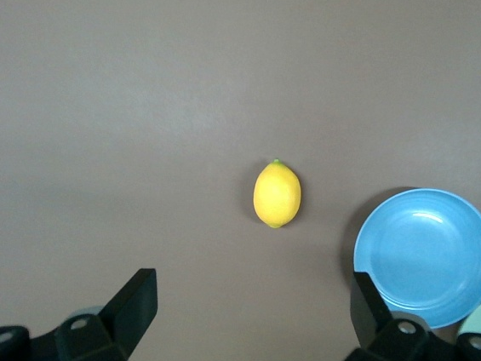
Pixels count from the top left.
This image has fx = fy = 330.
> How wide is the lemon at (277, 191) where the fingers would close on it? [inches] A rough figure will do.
3
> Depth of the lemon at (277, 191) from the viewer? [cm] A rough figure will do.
43
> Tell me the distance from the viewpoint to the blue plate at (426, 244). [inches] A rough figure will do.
19
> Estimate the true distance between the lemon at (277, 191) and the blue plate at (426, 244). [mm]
236
